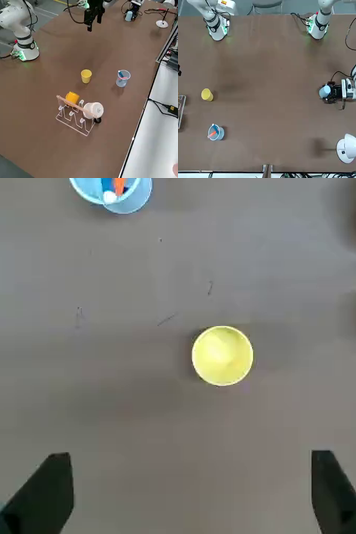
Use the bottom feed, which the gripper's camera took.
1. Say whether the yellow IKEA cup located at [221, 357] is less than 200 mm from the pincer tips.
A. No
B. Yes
A. No
